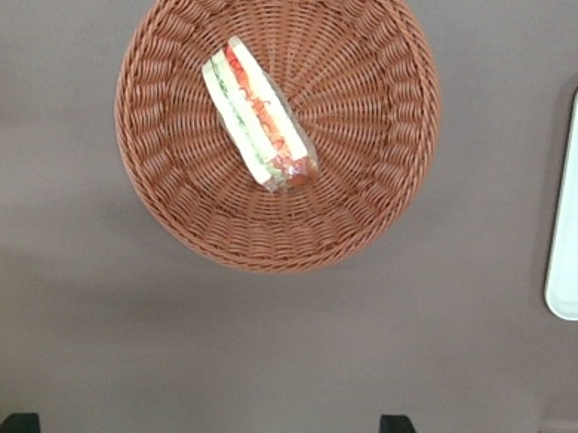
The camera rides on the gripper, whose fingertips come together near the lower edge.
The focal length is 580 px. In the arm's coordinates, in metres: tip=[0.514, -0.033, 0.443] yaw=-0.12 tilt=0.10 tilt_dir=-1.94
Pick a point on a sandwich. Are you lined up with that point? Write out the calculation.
Sandwich: pixel (257, 111)
Spot straight below the gripper: (253, 180)
Error right in the picture: about 0.006 m
Error up in the picture: about 0.071 m
Picture right, in the arm's axes = (cos(yaw), sin(yaw)) = (cos(-0.12), sin(-0.12)) = (0.993, -0.120)
Picture up, in the arm's axes = (-sin(yaw), cos(yaw)) = (0.120, 0.993)
Move = error right * picture right + error up * picture up = 0.006 * (0.993, -0.120) + 0.071 * (0.120, 0.993) = (0.014, 0.070) m
Goal = tip + move = (0.514, -0.033) + (0.014, 0.070) = (0.528, 0.037) m
Distance to move = sqrt(0.014^2 + 0.070^2) = 0.071 m
Lined up (within 0.02 m)? 0.071 >= 0.02, so no
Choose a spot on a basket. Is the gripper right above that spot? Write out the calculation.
Basket: pixel (178, 186)
Spot straight below the gripper: (253, 180)
Error right in the picture: about -0.074 m
Error up in the picture: about -0.004 m
Picture right, in the arm's axes = (cos(yaw), sin(yaw)) = (cos(-0.12), sin(-0.12)) = (0.993, -0.120)
Picture up, in the arm's axes = (-sin(yaw), cos(yaw)) = (0.120, 0.993)
Move = error right * picture right + error up * picture up = -0.074 * (0.993, -0.120) + (-0.004) * (0.120, 0.993) = (-0.074, 0.005) m
Goal = tip + move = (0.514, -0.033) + (-0.074, 0.005) = (0.440, -0.028) m
Distance to move = sqrt((-0.074)^2 + 0.005^2) = 0.074 m
Lined up (within 0.02 m)? 0.074 >= 0.02, so no
